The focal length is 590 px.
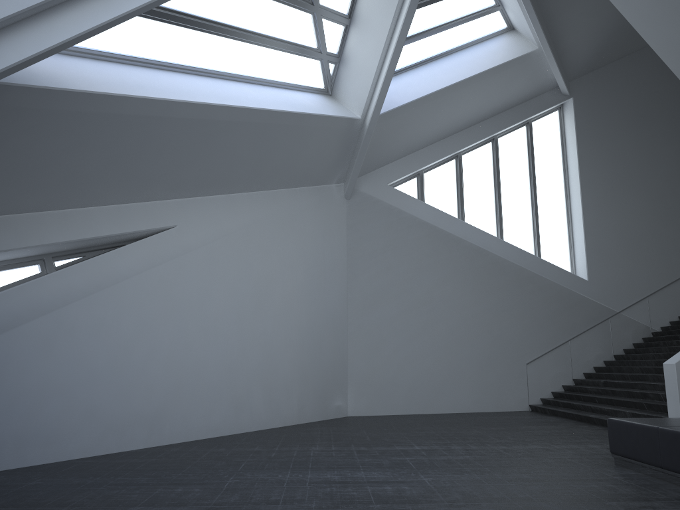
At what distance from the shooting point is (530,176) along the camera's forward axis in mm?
18299

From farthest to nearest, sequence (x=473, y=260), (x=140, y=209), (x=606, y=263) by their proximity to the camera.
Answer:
(x=606, y=263) → (x=473, y=260) → (x=140, y=209)

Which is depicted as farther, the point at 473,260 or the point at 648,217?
the point at 648,217

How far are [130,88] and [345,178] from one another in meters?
7.75

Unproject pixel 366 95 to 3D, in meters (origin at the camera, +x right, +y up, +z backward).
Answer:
(0.61, 3.64, -13.47)

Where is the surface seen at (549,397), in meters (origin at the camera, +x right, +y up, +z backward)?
(5.86, -3.98, -16.46)

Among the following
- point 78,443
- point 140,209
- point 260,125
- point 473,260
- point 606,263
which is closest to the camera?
point 78,443

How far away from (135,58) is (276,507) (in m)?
7.08

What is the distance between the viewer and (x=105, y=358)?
28.3ft

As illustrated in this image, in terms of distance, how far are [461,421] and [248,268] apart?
591 cm

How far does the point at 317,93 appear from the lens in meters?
13.6

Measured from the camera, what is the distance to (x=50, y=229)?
8.35 metres

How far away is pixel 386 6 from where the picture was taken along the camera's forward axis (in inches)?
474

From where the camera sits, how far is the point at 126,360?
895 centimetres

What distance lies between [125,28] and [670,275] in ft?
56.7

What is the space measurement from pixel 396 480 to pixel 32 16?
252 inches

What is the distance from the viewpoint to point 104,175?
346 inches

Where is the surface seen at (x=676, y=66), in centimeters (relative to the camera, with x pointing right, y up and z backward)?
(637, 357, -1116)

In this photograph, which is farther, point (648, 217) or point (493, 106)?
point (648, 217)

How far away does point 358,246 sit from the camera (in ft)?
50.8

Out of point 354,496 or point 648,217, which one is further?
point 648,217

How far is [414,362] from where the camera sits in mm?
15400

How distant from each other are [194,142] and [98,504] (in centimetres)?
611
